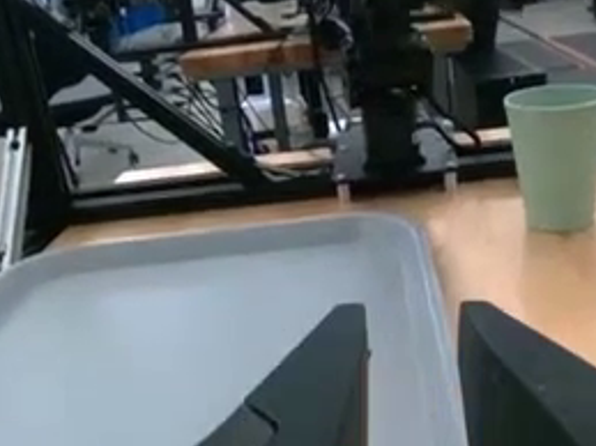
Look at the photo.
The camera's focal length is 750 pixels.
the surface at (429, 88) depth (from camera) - 73.2 cm
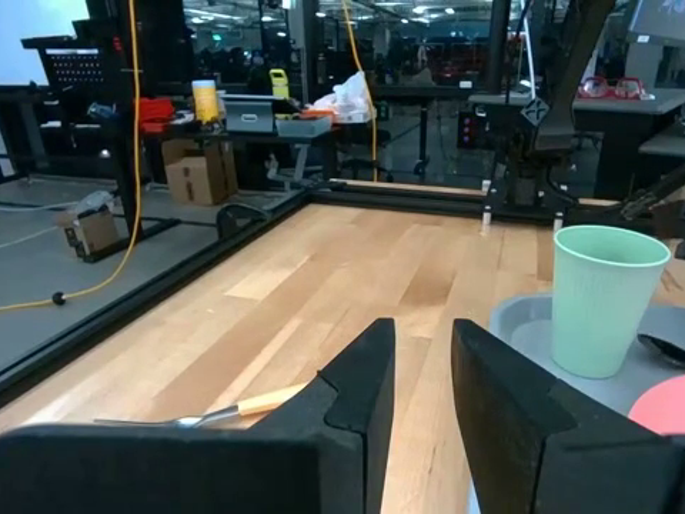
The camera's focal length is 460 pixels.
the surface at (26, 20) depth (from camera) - 361.1 cm
